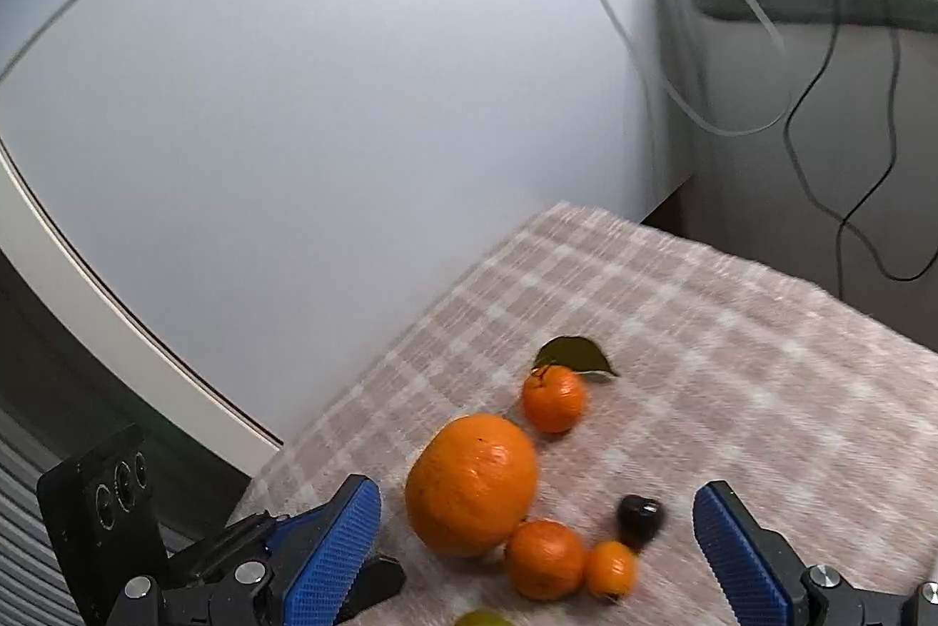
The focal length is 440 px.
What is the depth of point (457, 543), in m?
0.184
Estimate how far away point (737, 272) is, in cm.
27.6
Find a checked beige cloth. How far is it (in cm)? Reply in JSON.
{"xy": [857, 443], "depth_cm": 18.3}
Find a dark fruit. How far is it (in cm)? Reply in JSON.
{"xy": [639, 514], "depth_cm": 19.1}
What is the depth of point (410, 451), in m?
0.276
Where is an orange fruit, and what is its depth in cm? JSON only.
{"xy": [468, 488], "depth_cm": 17.9}
